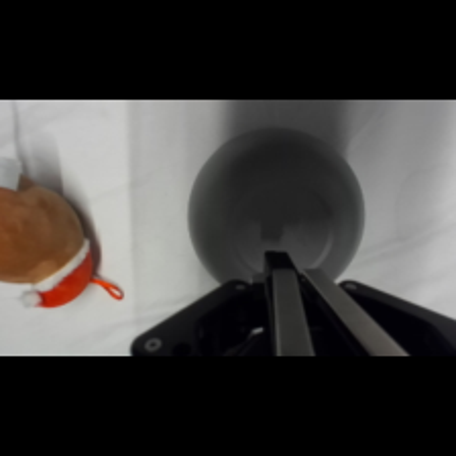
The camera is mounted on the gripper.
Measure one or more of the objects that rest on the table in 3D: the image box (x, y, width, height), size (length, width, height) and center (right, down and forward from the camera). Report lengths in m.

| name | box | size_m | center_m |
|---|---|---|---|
| gray bowl | [189, 128, 175, 155] | [0.150, 0.125, 0.061] | [0.039, -0.021, 0.225] |

